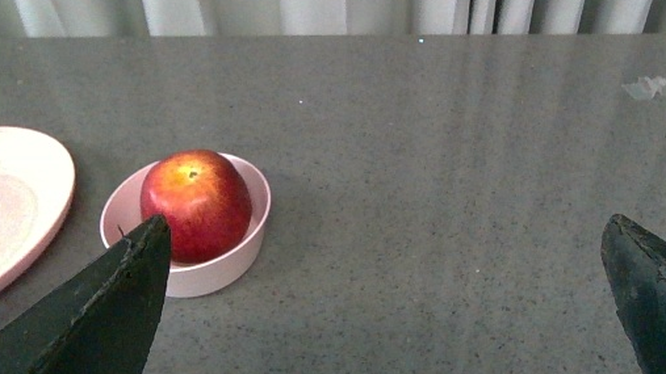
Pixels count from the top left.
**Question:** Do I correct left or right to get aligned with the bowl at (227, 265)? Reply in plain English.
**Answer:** Relative to the end effector, the bowl at (227, 265) falls on the left.

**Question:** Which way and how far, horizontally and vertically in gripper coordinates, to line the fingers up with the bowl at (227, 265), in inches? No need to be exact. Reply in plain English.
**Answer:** Aligning the claw with the bowl at (227, 265) in gripper coordinates takes 3 in left and 8 in down.

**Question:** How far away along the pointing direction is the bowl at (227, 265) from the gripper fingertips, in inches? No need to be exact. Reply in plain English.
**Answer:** In the gripper's forward direction, the gap from the tips to the bowl at (227, 265) measures 7 in.

